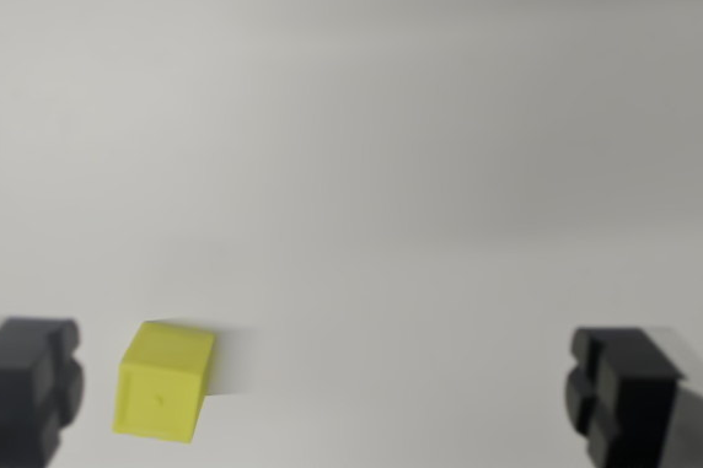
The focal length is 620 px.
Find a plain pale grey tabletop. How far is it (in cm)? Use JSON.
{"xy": [333, 100], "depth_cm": 42.0}
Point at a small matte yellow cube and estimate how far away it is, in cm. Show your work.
Location: (164, 385)
Edges: (153, 438), (173, 323)
Apparent span = √((173 − 153)² + (438 − 323)²) = 117 px
Real span ≈ 7.8 cm
Distance from the camera = focal length × real span / apparent span = 620 × 7.8 / 117 = 41.3 cm
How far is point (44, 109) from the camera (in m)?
0.42
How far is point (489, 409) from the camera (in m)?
0.48
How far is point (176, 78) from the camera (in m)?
0.42
